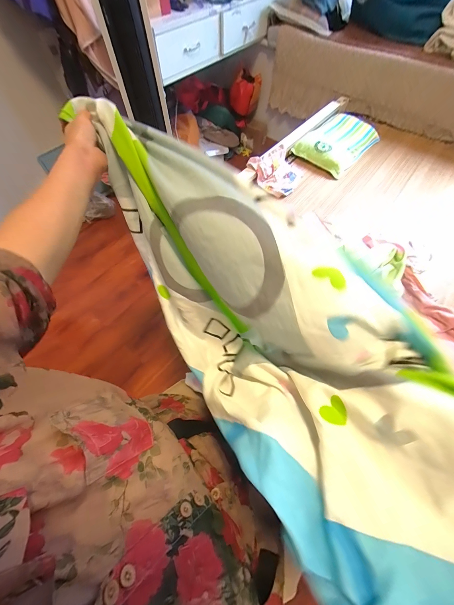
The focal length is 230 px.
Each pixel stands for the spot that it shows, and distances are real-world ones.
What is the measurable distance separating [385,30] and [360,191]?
960 millimetres

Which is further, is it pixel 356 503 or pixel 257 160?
pixel 257 160

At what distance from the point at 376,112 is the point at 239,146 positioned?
2.997ft

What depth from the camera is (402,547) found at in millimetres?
212

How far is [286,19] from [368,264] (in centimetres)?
162.5

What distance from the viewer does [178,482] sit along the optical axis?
25.9cm

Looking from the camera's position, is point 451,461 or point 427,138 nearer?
point 451,461

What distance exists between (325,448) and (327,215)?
94.4cm

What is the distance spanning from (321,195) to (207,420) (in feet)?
3.31

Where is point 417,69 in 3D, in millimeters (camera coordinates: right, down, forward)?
(936, -1145, 1151)

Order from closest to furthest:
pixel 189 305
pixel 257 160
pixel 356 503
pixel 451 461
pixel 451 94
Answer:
pixel 451 461
pixel 356 503
pixel 189 305
pixel 257 160
pixel 451 94

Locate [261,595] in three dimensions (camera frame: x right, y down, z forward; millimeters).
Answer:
(47, 407, 326)

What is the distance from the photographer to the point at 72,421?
0.23m

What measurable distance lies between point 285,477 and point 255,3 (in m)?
1.99

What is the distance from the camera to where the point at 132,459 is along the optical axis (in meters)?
0.24

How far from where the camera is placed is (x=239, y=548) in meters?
0.24

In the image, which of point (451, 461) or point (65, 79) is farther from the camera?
point (65, 79)

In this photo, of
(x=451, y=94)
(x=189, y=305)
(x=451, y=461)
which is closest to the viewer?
(x=451, y=461)

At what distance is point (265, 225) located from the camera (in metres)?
0.29

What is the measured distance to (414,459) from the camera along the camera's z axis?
0.769 ft

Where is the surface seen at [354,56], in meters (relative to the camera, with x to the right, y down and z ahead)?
(0.676, -1.306, 1.245)

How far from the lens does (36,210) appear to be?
1.112 feet

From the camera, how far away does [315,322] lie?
27.0cm
